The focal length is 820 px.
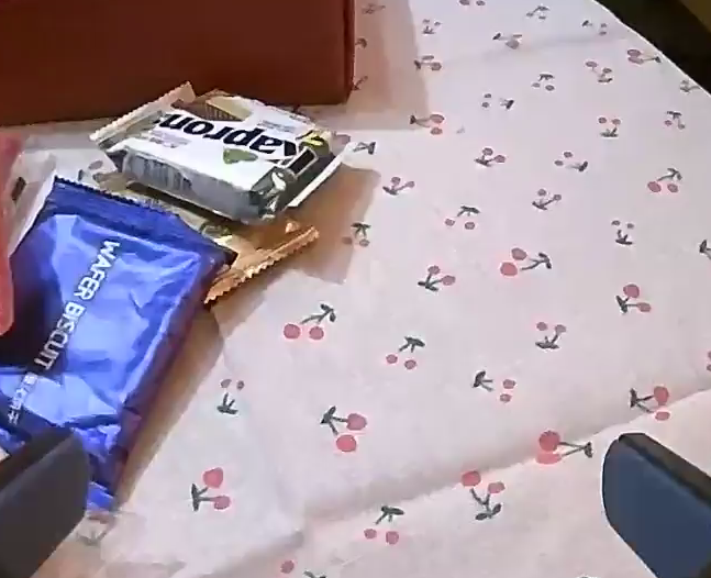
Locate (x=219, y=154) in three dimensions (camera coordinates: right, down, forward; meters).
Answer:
(-0.047, -0.046, 0.276)

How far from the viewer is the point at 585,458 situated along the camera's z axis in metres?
0.234

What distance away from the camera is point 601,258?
0.284m

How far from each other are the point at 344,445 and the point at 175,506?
0.053 meters

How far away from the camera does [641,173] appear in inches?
12.29

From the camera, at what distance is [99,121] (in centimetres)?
33.3

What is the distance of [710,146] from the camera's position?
0.324 m

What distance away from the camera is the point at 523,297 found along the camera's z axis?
0.273 meters

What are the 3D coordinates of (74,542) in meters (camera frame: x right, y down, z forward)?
(-0.080, 0.073, 0.217)

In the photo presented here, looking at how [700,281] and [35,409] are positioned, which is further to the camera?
[700,281]

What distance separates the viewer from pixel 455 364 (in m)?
0.257

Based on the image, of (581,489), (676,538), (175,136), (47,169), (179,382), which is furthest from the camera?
(47,169)

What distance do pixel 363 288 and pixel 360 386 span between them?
0.129 feet

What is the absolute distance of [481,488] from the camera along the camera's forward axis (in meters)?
0.230

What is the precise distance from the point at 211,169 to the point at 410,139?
0.299 ft

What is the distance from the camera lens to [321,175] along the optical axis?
0.925ft

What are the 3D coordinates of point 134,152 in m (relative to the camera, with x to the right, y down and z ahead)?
(-0.077, -0.048, 0.277)

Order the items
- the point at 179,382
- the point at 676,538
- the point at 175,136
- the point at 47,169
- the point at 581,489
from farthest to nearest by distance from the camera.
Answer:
the point at 47,169, the point at 175,136, the point at 179,382, the point at 581,489, the point at 676,538

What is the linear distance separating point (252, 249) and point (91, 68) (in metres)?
0.111

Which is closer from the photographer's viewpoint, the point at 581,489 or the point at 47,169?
the point at 581,489

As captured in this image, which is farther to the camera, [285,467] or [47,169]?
[47,169]

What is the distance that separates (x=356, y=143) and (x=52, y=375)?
5.95 inches

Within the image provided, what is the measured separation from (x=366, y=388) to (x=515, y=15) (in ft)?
0.738
